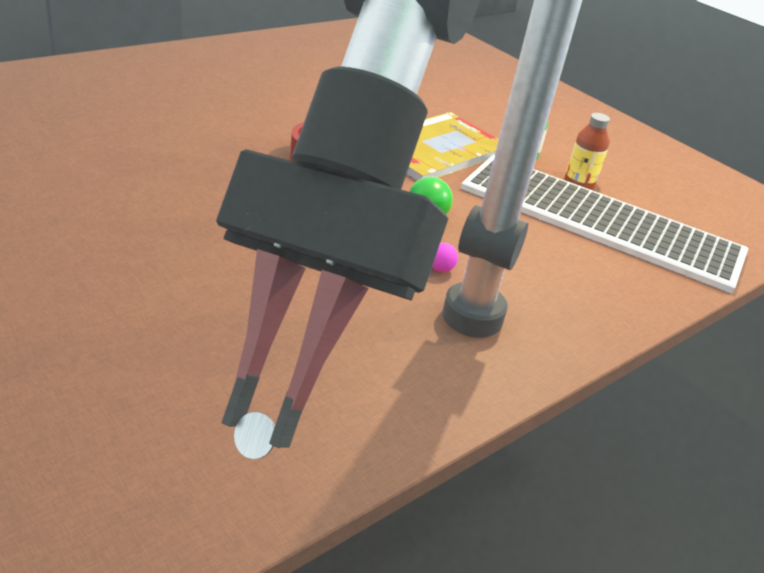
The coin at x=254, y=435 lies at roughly 43.3 centimetres from the camera.
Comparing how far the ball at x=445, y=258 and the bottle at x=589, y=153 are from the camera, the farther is the bottle.
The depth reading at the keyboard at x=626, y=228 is 120.4 centimetres.
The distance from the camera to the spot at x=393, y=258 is 40.0 centimetres.
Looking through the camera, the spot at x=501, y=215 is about 88.4 centimetres away.
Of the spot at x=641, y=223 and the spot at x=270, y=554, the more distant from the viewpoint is the spot at x=641, y=223.
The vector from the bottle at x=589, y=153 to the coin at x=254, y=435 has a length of 98.8 centimetres.
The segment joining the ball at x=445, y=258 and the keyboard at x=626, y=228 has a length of 33.3 centimetres.
